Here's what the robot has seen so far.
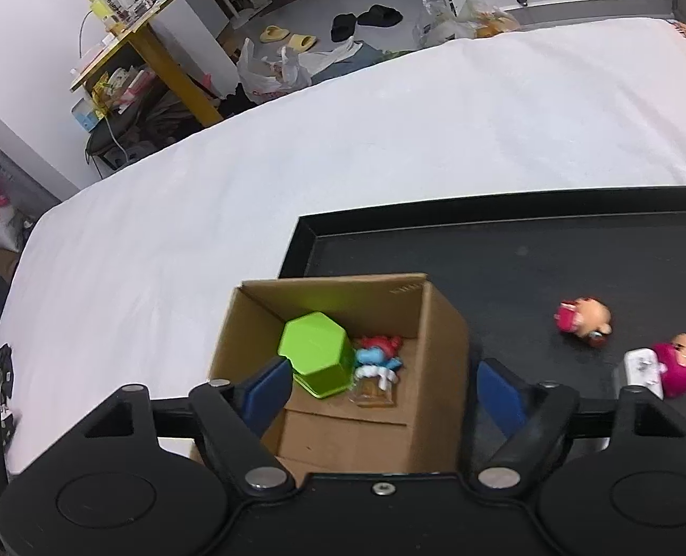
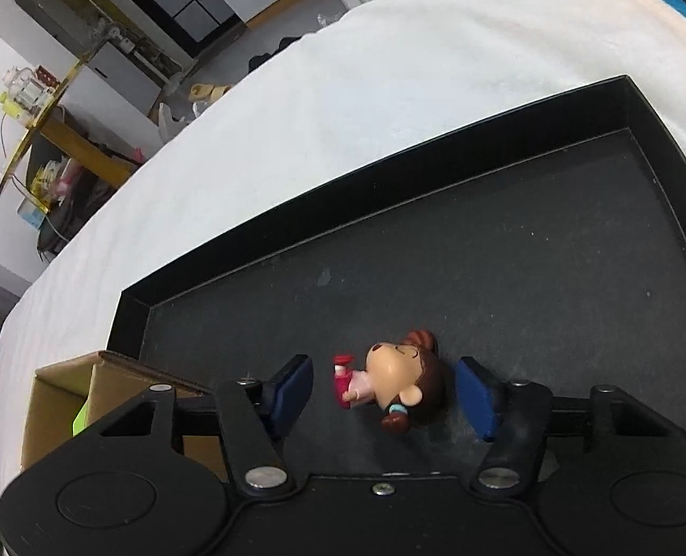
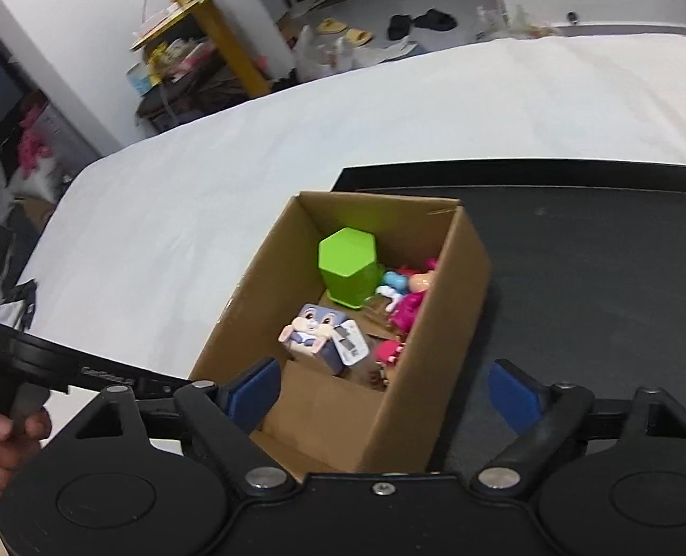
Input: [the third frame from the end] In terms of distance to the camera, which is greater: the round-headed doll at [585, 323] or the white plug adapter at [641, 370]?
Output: The round-headed doll, by depth.
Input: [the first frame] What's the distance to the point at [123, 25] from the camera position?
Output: Close to 92.6 centimeters.
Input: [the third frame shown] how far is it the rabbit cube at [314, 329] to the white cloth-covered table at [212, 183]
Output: Around 44.6 centimeters.
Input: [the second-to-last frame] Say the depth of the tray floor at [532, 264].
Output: I'd say 15.8 centimeters.
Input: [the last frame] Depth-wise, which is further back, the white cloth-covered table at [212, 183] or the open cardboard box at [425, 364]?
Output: The white cloth-covered table lies farther out.
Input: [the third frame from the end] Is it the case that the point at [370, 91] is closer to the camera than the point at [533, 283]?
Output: No
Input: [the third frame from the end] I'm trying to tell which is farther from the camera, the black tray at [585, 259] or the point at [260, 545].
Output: The black tray at [585, 259] is more distant.
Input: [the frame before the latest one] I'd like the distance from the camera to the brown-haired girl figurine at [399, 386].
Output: 14.1 centimeters, roughly.
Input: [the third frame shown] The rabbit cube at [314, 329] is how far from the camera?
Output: Close to 30.5 centimeters.
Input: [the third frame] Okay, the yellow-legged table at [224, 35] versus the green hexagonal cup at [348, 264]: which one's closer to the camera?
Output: The green hexagonal cup is the nearer one.
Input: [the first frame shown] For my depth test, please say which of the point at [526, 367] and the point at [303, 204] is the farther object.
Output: The point at [303, 204], by depth.
